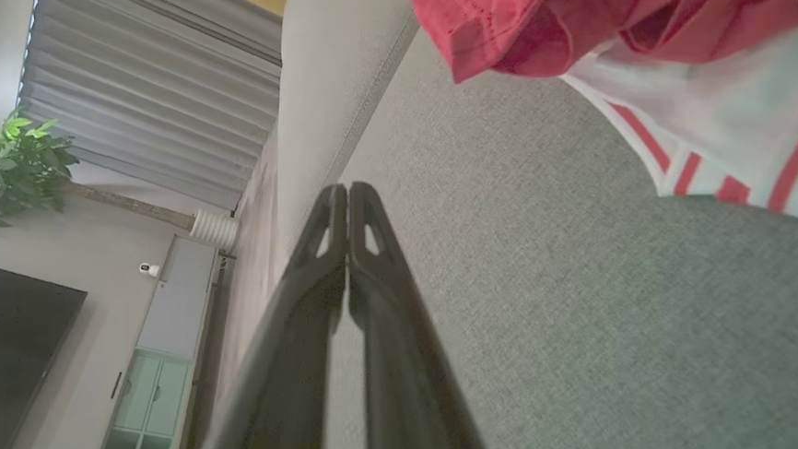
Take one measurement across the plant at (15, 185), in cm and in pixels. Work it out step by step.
Physical span ≈ 76.3 cm
Edge pixels: (3, 226), (34, 127)
Apparent span = √((34 - 3)² + (226 - 127)²) = 104 px
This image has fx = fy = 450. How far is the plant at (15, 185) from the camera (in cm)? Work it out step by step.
Depth = focal length · physical span / apparent span = 450 · 76.3 / 104 = 330.1 cm
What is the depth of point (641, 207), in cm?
15.6
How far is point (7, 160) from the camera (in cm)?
319.2
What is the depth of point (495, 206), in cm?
22.1
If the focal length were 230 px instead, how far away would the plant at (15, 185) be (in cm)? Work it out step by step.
Depth = focal length · physical span / apparent span = 230 · 76.3 / 104 = 168.7 cm
